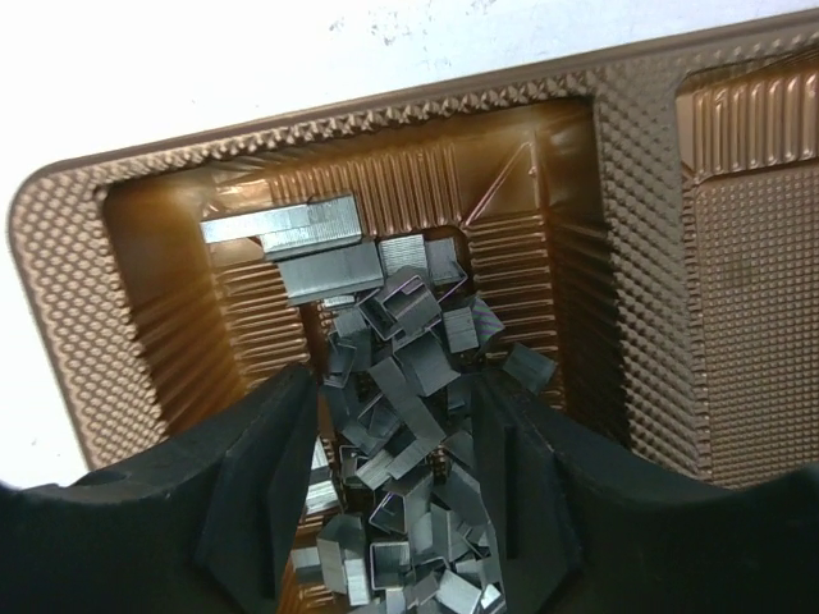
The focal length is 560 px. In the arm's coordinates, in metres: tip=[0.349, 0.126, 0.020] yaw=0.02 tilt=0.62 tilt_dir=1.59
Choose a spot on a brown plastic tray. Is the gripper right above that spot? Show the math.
Brown plastic tray: pixel (579, 156)
Going straight down, the gripper lands at: (393, 371)
Error right in the picture ≈ 0.040 m
Error up in the picture ≈ 0.056 m
Picture right, in the arm's axes = (cos(yaw), sin(yaw)) = (cos(0.02), sin(0.02)) = (1.000, 0.020)
Picture up, in the arm's axes = (-sin(yaw), cos(yaw)) = (-0.020, 1.000)
Move = error right × picture right + error up × picture up = 0.040 × (1.000, 0.020) + 0.056 × (-0.020, 1.000) = (0.039, 0.057) m
New position = tip + move = (0.349, 0.126) + (0.039, 0.057) = (0.388, 0.183) m
Distance to move = √(0.039² + 0.057²) = 0.069 m
Lined up (within 0.02 m)? 0.069 ≥ 0.02, so no
